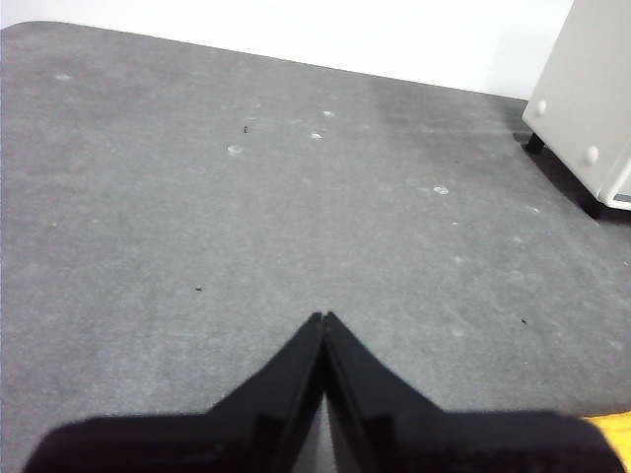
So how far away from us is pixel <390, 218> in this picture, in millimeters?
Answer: 384 mm
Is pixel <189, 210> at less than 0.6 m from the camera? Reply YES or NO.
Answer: YES
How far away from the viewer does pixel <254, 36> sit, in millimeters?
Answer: 680 mm
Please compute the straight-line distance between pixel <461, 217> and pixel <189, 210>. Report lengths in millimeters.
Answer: 236 mm
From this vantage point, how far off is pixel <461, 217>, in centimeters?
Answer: 40.6 cm
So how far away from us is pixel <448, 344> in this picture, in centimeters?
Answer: 27.9 cm
